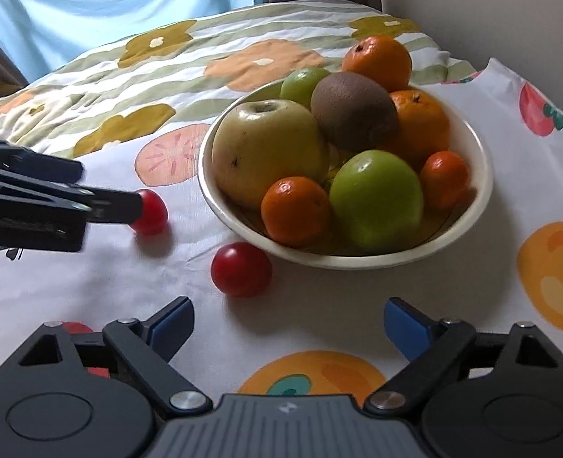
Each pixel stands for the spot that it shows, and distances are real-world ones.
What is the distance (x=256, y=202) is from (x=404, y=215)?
0.271 ft

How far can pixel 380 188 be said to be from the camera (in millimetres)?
163

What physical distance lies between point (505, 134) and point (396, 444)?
31.0 centimetres

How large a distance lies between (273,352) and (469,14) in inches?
41.91

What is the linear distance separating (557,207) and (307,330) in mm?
217

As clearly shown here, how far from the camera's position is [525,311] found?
162mm

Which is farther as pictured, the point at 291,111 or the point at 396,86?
the point at 396,86

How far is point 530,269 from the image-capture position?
17.7cm

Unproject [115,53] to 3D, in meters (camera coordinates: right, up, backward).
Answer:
(-0.580, 0.607, -0.964)

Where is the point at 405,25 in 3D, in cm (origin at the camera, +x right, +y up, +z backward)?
(35.9, 59.0, -81.4)

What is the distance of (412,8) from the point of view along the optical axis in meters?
0.998

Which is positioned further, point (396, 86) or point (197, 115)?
point (197, 115)

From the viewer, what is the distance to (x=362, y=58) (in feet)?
0.733

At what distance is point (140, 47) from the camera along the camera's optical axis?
952mm

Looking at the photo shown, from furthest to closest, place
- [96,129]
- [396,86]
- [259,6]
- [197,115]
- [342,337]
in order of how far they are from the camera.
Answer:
[259,6] → [96,129] → [197,115] → [396,86] → [342,337]

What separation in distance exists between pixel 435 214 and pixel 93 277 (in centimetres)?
23.0

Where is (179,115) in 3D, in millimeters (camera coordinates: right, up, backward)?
(-206, 228, -637)

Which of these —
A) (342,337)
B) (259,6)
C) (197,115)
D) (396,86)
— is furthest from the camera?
(259,6)

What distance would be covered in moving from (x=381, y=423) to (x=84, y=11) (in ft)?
5.524

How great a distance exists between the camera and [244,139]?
184mm

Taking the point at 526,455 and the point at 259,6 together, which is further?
the point at 259,6

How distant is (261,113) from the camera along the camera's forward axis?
0.191 meters

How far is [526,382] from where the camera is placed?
0.053 metres
